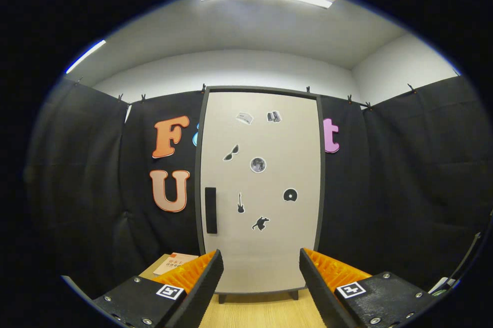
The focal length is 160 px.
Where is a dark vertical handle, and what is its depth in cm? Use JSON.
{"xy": [210, 210], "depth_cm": 42.2}
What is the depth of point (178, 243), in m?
0.967
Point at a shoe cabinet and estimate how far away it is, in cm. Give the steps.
Location: (260, 192)
Opposite edges: (195, 191), (323, 196)
Apparent size = sqrt((323 - 195)**2 + (196 - 191)**2) = 128 px
True size ~ 37.2 cm
Depth = focal length * true size / apparent size = 160 * 37.2 / 128 = 46.5 cm
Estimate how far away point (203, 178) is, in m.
0.430
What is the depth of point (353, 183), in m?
1.134
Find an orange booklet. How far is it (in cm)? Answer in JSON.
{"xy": [174, 262], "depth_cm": 70.2}
